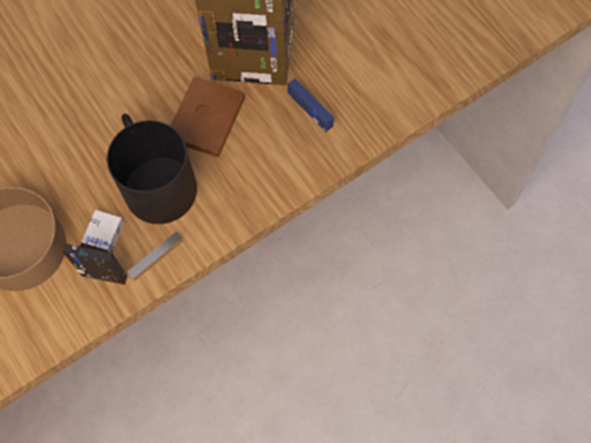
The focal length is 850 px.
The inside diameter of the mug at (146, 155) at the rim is 82 millimetres.
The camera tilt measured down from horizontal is 68 degrees.
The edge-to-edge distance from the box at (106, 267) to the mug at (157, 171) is 66 millimetres.
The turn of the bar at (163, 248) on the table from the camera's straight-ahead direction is 50 degrees.
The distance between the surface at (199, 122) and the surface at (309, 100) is 132 millimetres.
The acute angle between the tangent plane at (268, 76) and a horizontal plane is 90 degrees.
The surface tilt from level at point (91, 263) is 89 degrees.
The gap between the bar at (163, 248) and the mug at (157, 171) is 17 millimetres.
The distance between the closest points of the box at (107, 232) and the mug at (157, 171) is 14 millimetres.
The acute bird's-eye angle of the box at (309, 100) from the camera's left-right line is 50 degrees.
